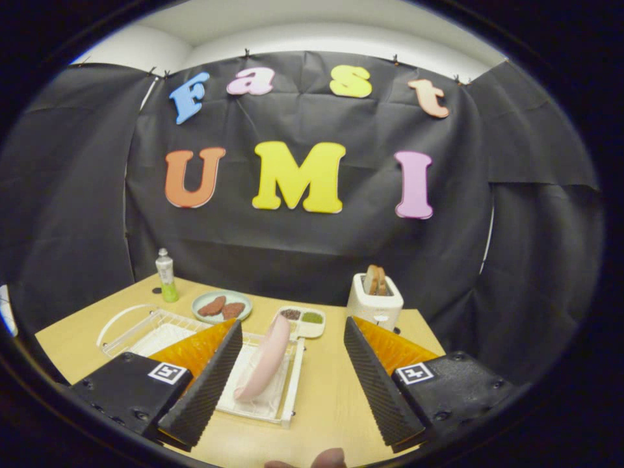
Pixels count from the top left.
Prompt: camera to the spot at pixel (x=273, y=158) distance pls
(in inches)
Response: The spot at pixel (x=273, y=158) is at a depth of 30.5 in.

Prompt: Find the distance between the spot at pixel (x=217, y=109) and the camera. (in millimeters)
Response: The camera is separated from the spot at pixel (x=217, y=109) by 713 mm.

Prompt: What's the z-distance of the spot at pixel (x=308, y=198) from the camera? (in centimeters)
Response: Along the camera's viewing axis, the spot at pixel (x=308, y=198) is 80.2 cm out.

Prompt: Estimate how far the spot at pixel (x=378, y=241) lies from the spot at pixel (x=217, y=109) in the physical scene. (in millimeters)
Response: The spot at pixel (x=217, y=109) and the spot at pixel (x=378, y=241) are 974 mm apart.

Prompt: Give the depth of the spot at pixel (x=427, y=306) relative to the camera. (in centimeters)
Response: The spot at pixel (x=427, y=306) is at a depth of 83.3 cm.

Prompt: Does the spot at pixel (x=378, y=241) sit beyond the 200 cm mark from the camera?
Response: no

